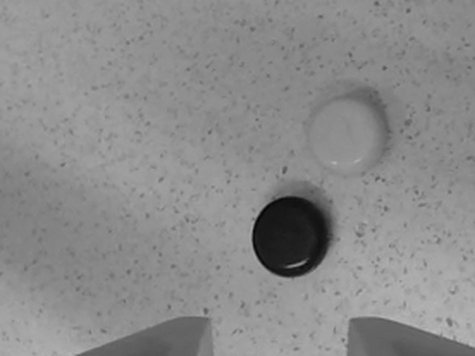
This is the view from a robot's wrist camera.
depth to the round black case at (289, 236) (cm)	40.8
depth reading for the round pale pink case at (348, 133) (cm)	40.9
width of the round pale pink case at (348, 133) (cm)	5.0
